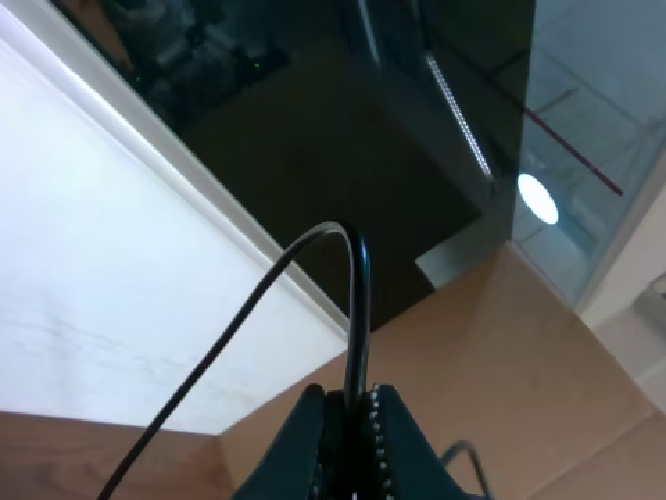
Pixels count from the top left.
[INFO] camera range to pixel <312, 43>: 19.1 inches
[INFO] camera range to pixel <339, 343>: 36.8 inches
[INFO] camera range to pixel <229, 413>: 36.8 inches
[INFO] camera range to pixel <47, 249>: 16.3 inches
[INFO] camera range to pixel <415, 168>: 28.8 inches
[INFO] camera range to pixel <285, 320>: 29.2 inches
